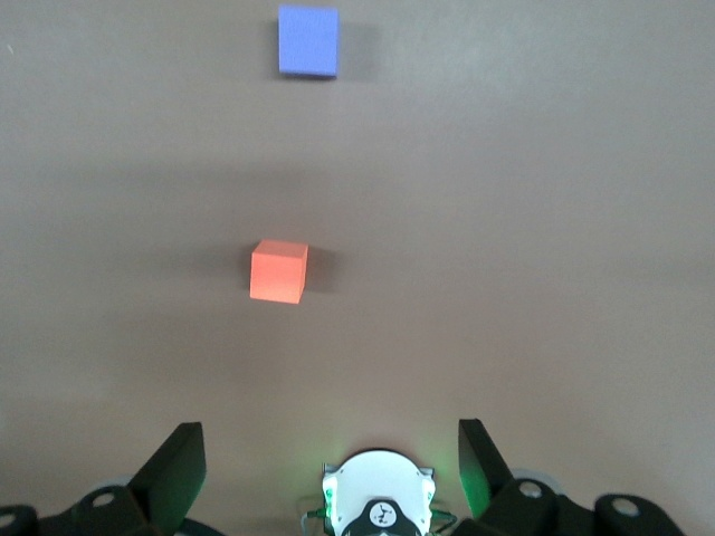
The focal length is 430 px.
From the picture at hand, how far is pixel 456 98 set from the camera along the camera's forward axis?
0.514 meters

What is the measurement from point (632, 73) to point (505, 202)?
0.665 feet

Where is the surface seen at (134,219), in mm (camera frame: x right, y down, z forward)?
(-300, -67, 572)

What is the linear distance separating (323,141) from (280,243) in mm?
143

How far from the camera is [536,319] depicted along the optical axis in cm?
61.8

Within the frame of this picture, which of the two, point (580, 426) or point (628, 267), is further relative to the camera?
point (580, 426)

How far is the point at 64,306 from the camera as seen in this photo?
0.619 metres

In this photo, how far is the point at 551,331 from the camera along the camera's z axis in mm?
625

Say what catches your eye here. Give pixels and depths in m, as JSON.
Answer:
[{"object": "purple block", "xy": [307, 39], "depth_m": 0.438}, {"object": "orange block", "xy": [278, 271], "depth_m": 0.531}]

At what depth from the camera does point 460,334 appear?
62.8 cm

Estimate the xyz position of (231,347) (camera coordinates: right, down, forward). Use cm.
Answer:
(-19.1, 11.6, 64.1)

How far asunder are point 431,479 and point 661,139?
0.606 m

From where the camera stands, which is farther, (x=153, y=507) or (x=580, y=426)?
(x=580, y=426)

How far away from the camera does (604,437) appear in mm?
693

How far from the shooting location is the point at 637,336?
627 mm

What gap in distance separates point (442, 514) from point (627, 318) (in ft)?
1.468

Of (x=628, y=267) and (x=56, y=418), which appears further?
(x=56, y=418)

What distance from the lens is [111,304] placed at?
617mm
